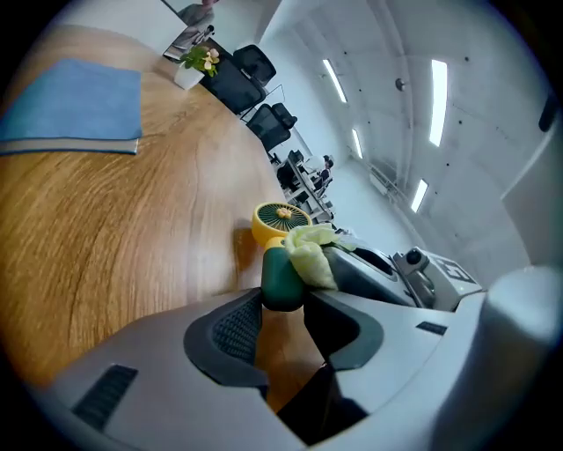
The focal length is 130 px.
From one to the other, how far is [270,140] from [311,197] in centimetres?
118.5

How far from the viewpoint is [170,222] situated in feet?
0.31

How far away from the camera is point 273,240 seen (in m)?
0.12

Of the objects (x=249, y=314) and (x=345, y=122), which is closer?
(x=249, y=314)

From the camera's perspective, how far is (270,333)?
0.374 feet

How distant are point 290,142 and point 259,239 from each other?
529.1cm

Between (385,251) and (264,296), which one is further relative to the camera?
(385,251)

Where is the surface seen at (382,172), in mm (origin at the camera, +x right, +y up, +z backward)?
(3913, 2004, -4254)

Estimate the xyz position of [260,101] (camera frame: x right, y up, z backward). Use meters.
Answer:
(-0.168, 1.016, -0.872)

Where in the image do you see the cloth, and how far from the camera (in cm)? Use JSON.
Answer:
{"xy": [312, 252], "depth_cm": 8.2}

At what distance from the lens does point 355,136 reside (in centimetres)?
388.4

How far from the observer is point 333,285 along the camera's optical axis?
0.09 m

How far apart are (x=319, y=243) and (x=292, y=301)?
50mm

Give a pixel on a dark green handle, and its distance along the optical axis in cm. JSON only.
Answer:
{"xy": [282, 277], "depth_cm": 10.0}

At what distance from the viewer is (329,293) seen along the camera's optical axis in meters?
0.08

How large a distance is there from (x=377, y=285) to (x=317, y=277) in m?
0.05

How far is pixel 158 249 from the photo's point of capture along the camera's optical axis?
76 mm

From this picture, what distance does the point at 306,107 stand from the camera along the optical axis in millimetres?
3652

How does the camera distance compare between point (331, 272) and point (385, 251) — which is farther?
point (385, 251)
